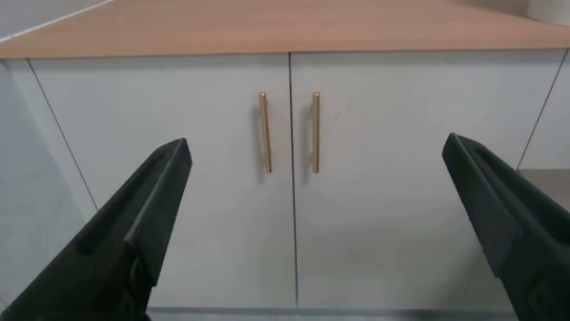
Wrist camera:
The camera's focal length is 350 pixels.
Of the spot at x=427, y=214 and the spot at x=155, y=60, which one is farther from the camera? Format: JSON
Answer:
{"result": "spot at x=427, y=214"}
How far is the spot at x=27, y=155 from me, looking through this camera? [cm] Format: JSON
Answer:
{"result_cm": 57.0}
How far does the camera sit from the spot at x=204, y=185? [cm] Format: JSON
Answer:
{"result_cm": 63.9}
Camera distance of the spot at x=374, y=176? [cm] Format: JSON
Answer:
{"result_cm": 61.2}
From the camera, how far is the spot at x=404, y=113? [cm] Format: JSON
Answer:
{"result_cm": 53.6}
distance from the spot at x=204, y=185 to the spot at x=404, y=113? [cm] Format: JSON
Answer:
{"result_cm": 37.2}
